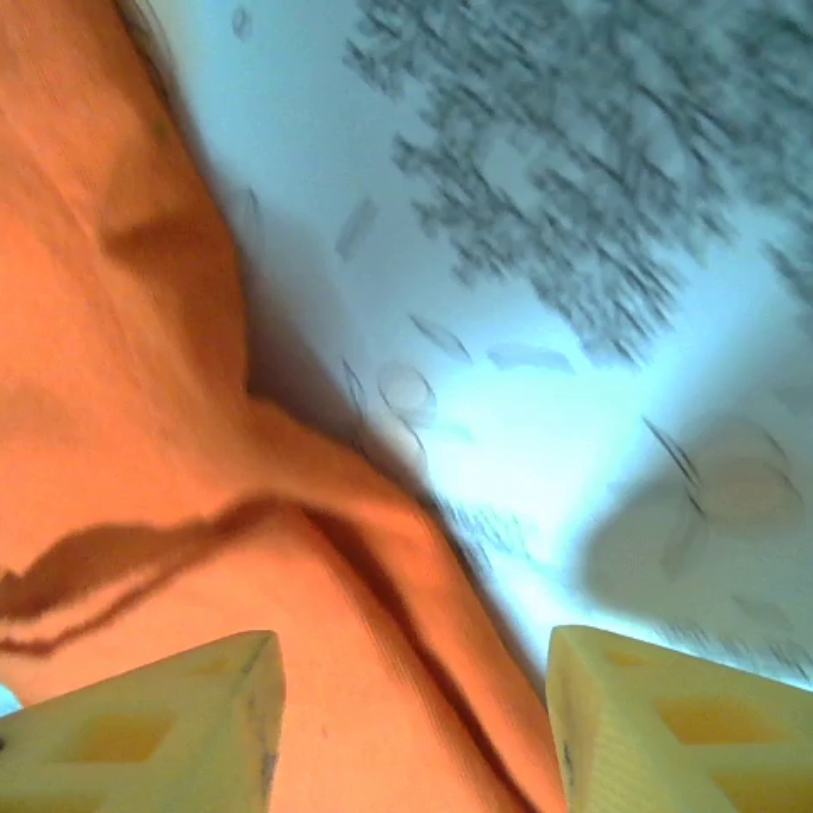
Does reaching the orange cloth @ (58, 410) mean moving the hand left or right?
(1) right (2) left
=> 2
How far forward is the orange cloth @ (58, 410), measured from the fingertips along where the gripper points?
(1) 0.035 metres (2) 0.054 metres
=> 2
